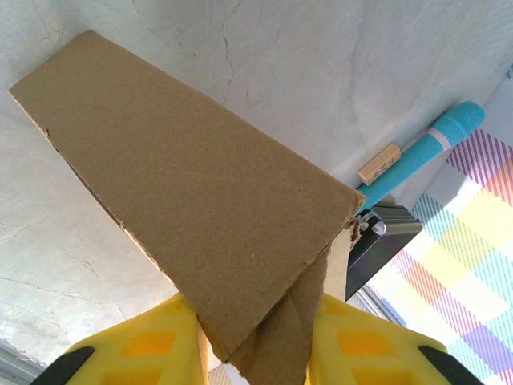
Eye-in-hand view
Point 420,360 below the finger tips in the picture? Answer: yes
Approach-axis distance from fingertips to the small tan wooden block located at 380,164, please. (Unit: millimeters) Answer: about 327 mm
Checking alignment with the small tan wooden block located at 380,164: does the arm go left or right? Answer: right
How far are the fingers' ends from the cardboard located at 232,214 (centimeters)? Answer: about 3 cm
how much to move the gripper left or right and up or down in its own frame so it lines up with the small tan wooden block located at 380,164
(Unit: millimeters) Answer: right: 172 mm, then down: 77 mm
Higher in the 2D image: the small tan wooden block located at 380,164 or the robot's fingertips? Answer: the small tan wooden block located at 380,164
